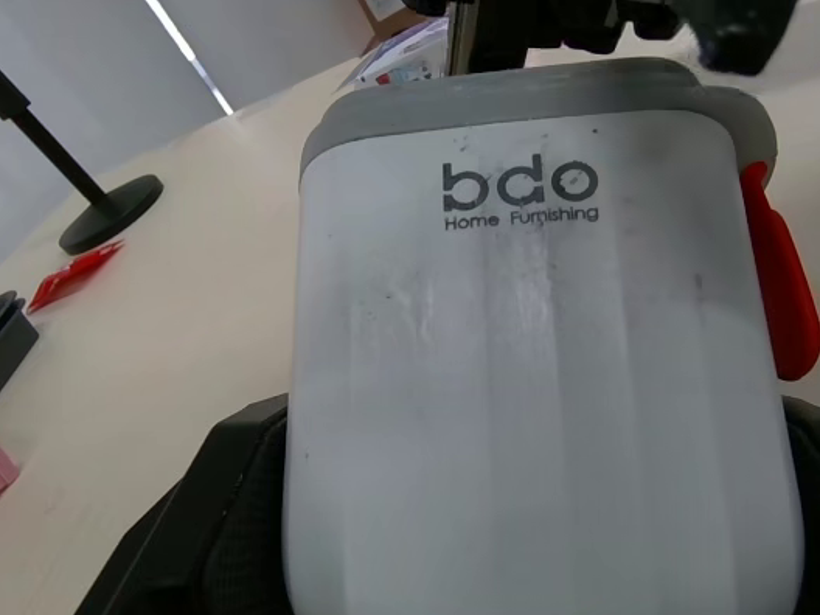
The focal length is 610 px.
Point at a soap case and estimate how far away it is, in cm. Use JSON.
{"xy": [536, 403], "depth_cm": 6.6}
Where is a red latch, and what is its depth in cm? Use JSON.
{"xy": [780, 295], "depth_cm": 8.9}
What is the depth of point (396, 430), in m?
0.068
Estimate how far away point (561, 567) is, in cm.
6.2
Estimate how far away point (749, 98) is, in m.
0.085
